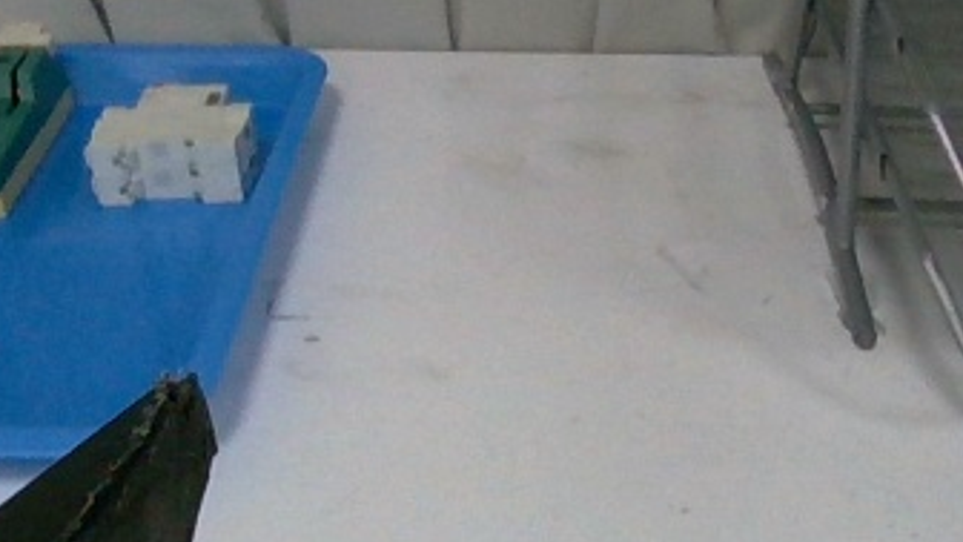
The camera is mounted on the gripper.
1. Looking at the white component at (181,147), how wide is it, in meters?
0.081 m
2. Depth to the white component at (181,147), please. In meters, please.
0.567 m
